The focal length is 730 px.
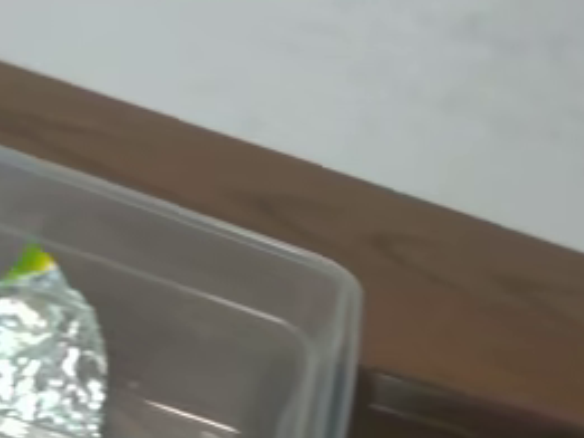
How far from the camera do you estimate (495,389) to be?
0.41 metres

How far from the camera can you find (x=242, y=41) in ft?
1.95

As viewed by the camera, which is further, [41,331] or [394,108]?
[394,108]

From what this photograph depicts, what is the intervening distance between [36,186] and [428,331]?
25.9 centimetres

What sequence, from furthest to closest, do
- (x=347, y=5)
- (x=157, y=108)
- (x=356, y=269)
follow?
(x=157, y=108), (x=347, y=5), (x=356, y=269)

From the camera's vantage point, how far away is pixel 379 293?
474 mm

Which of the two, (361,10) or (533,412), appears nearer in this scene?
(533,412)

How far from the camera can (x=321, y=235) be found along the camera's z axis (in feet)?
1.72

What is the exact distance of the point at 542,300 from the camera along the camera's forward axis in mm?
531

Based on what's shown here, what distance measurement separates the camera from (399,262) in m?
0.52

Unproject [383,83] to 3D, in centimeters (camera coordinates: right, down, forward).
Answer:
(7.5, -10.9, 59.3)

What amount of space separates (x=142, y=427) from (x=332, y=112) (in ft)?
1.17

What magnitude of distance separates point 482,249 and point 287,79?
0.21 meters

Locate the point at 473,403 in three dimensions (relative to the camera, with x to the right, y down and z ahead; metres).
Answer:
(0.101, 0.103, 0.396)

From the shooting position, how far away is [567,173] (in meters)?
0.60

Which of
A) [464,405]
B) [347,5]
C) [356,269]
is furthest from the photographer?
[347,5]

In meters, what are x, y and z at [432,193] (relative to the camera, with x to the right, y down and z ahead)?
(0.122, -0.022, 0.624)

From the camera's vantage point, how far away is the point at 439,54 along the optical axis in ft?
1.89

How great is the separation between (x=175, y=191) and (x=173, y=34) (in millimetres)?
153

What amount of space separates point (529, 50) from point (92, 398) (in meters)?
0.44

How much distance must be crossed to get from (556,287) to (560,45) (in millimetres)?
188

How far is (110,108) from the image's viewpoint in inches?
24.00

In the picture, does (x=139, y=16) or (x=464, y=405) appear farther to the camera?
(x=139, y=16)
